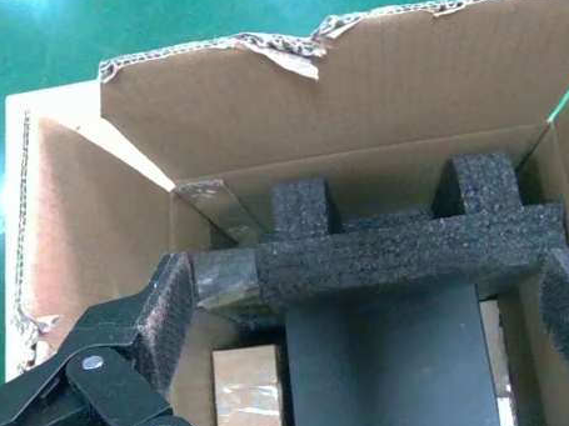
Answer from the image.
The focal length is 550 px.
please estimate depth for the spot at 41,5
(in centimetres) It's roughly 50.4 centimetres from the lens.
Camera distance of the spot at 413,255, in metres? It's roughly 0.301 metres from the lens.
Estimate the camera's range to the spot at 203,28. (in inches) Depth: 18.7 inches.
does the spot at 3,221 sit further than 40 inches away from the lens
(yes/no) No.
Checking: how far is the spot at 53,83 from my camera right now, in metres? Looks like 0.486 metres.
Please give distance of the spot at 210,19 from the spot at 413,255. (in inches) Straight line: 11.4 inches.
